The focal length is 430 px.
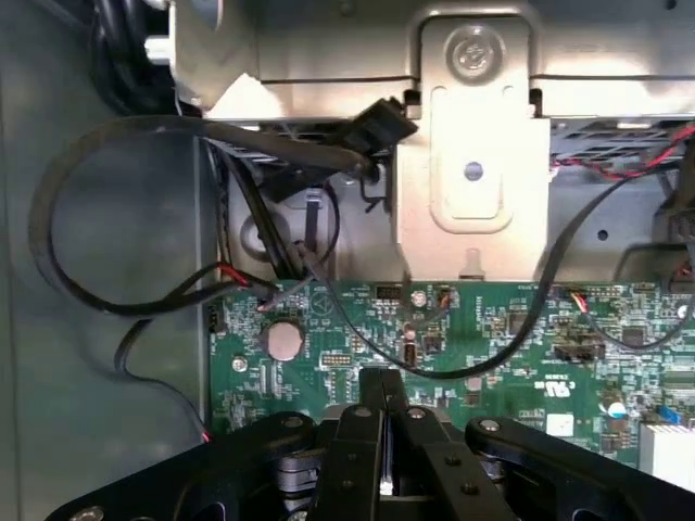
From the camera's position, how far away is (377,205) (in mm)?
237

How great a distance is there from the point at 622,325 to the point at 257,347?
192 mm

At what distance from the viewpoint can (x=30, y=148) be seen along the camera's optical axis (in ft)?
0.65

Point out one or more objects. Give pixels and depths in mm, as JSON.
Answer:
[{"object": "metal bracket", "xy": [472, 164], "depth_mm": 138}, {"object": "motherboard", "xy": [489, 338], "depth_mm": 223}]

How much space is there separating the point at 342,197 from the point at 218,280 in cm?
8.2

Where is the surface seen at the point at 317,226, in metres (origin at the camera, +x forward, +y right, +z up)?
(0.241, -0.016, 0.022)

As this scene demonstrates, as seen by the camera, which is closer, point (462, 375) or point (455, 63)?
point (455, 63)

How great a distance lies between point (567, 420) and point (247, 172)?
0.703 feet

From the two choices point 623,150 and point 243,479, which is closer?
point 243,479

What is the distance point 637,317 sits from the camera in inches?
8.64

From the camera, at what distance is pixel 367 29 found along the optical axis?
5.43 inches

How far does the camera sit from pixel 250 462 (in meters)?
0.09

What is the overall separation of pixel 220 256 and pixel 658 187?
24.2 cm

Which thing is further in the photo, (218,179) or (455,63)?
(218,179)

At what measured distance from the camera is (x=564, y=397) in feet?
0.73

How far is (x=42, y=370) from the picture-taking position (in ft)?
0.53

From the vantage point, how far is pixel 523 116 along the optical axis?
137 millimetres

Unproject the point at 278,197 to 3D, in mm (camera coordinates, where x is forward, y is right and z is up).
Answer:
(229, -37, 37)
